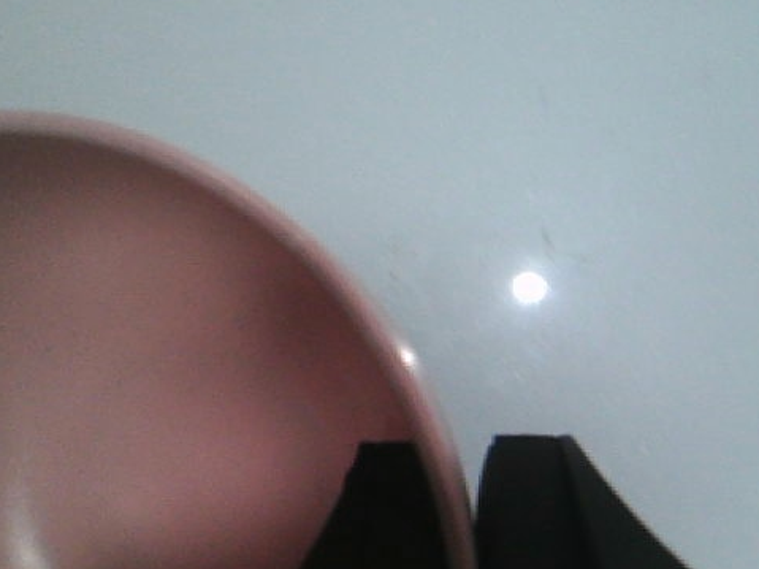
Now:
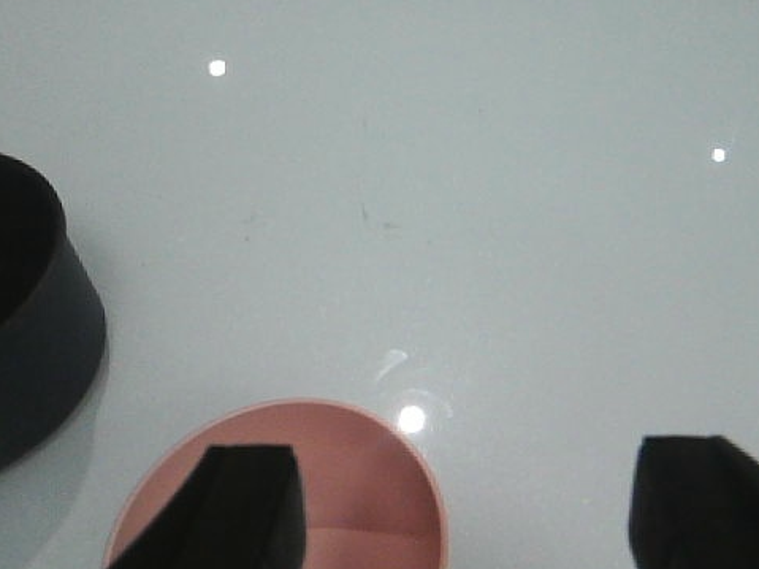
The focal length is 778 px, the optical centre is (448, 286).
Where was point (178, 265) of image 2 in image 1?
hidden
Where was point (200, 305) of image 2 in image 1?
hidden
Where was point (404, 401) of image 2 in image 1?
out of view
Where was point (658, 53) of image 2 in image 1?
out of view
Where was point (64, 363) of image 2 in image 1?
hidden
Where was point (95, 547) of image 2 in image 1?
out of view
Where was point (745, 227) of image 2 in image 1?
out of view
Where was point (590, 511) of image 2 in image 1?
out of view
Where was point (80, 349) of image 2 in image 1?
hidden
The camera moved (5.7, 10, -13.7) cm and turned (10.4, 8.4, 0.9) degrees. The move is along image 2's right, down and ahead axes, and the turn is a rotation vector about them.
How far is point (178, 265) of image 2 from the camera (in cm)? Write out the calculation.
Same point in image 1: hidden, so can't triangulate
Depth by eye ≈ 48.6 cm
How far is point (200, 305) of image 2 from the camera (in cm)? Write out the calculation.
Same point in image 1: hidden, so can't triangulate
Depth by eye ≈ 46.5 cm
